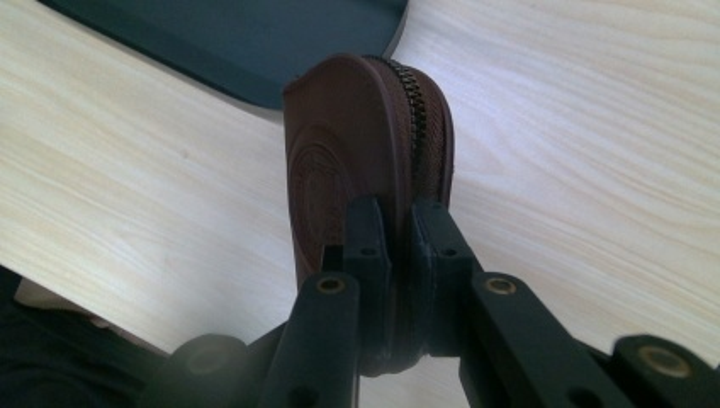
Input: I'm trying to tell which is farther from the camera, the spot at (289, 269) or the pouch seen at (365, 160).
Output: The spot at (289, 269)
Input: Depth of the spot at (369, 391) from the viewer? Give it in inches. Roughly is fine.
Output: About 11 in
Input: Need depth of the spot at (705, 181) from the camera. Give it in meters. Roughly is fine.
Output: About 0.23 m
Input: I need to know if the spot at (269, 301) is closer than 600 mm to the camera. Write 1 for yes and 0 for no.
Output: 1
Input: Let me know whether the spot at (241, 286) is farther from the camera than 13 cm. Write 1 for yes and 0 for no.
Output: 1
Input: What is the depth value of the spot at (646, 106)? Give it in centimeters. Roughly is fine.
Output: About 23 cm
